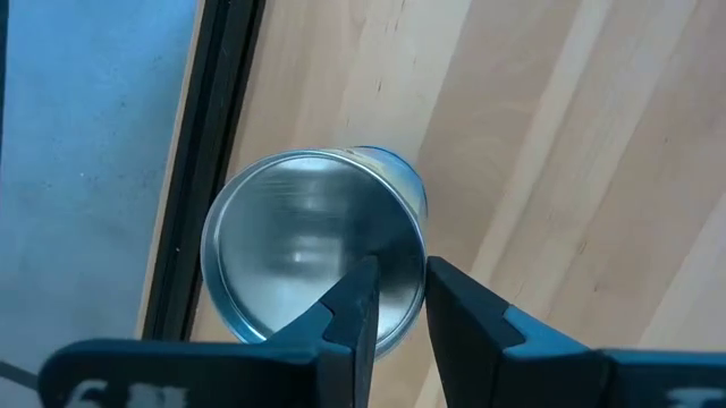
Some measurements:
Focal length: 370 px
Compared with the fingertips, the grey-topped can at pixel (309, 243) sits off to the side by 1.0in left.
